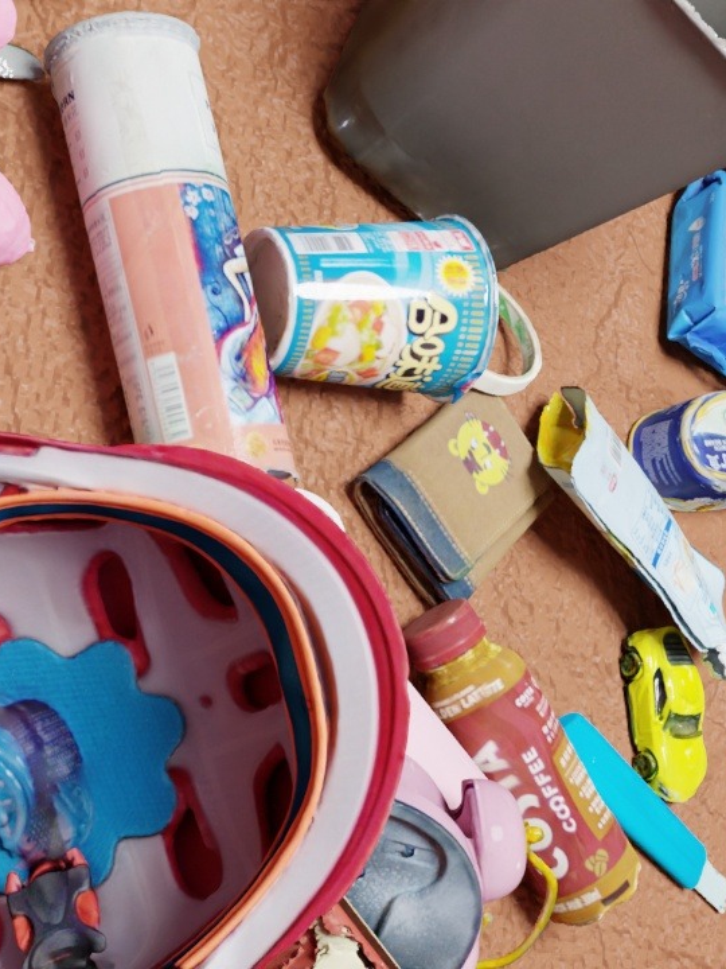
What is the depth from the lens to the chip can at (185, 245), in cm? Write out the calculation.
Edge pixels: (117, 11), (217, 453)
Real span across the line of sight ≈ 20.5 cm
Span in the image = √((217 − 117)² + (453 − 11)²) = 453 px
Focal length ≈ 1230 px
Distance from the camera = focal length × real span ÷ span in the image = 1230 × 20.5 ÷ 453 = 55.7 cm
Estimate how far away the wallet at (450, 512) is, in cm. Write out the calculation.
Edge pixels: (385, 551), (532, 446)
Real span across the line of sight ≈ 9.8 cm
Span in the image = √((532 − 385)² + (551 − 446)²) = 181 px
Distance from the camera = focal length × real span ÷ span in the image = 1230 × 9.8 ÷ 181 = 66.6 cm
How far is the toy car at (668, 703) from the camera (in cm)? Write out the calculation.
Edge pixels: (656, 627), (681, 803)
Real span across the line of sight ≈ 10.6 cm
Span in the image = √((681 − 656)² + (803 − 627)²) = 178 px
Distance from the camera = focal length × real span ÷ span in the image = 1230 × 10.6 ÷ 178 = 73.2 cm
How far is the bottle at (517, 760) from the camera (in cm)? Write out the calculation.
Edge pixels: (432, 607), (608, 908)
Real span across the line of sight ≈ 17.9 cm
Span in the image = √((608 − 432)² + (908 − 607)²) = 349 px
Distance from the camera = focal length × real span ÷ span in the image = 1230 × 17.9 ÷ 349 = 63.1 cm
